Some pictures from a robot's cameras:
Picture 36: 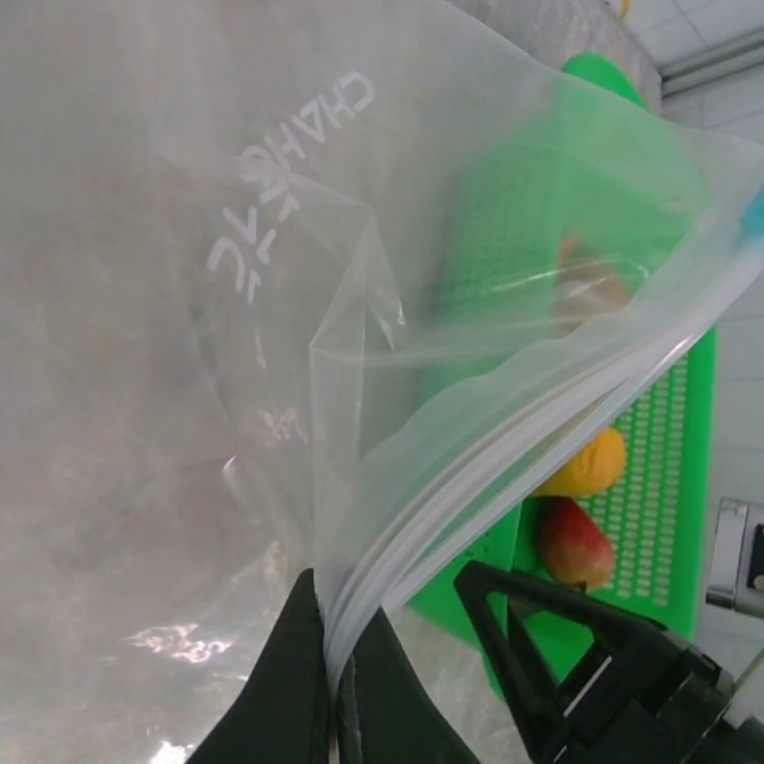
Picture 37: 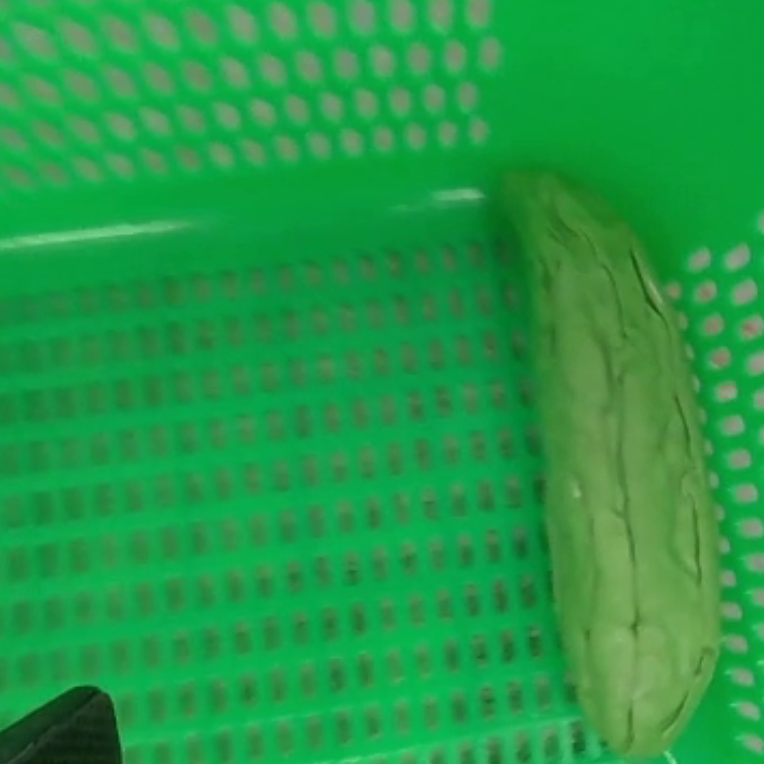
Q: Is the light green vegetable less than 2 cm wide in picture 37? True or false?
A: false
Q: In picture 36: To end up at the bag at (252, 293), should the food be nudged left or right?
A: left
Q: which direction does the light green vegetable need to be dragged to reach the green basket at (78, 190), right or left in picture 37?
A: left
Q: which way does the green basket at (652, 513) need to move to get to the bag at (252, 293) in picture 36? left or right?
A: left
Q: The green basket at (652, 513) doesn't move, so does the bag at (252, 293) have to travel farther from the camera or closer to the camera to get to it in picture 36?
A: farther
